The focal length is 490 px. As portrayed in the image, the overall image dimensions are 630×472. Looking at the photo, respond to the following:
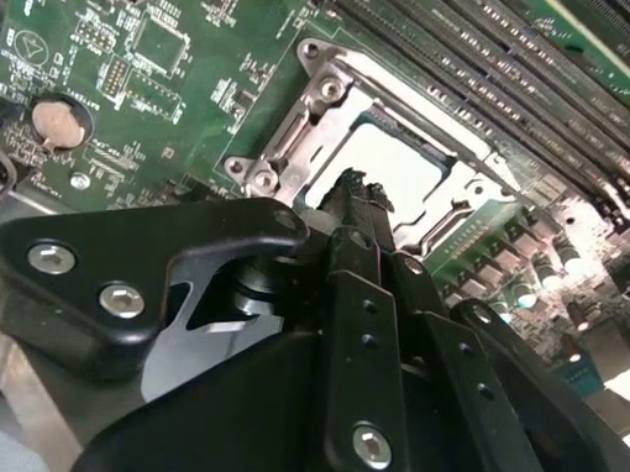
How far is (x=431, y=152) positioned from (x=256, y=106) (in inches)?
2.68

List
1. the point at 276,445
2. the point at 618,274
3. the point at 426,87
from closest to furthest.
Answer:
the point at 276,445 → the point at 426,87 → the point at 618,274

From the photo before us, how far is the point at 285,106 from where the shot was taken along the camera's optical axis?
0.599 feet

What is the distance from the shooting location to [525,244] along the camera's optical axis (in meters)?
0.20

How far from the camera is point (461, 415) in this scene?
2.98 inches

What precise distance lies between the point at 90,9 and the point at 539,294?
21.7cm

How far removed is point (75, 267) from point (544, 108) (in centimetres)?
16.1

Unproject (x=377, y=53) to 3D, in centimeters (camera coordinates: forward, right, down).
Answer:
(16.8, 2.1, -6.3)

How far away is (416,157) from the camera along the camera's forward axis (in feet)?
0.59

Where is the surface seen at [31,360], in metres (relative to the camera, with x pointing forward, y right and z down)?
(0.068, -0.039, 0.017)

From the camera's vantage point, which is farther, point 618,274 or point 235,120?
point 618,274

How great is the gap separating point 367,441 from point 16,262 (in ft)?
0.17

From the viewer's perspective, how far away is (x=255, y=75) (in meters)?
0.18

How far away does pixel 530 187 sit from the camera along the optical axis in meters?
0.19

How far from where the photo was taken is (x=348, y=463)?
0.06 meters

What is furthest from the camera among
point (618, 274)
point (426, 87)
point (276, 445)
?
point (618, 274)

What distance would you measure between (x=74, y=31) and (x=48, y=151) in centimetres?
5.4

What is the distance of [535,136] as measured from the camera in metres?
0.18

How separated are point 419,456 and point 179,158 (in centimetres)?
15.9

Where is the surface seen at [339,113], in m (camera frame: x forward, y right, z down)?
(0.174, 0.009, -0.044)

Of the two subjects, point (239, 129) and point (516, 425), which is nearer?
point (516, 425)

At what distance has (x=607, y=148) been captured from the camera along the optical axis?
0.588 ft
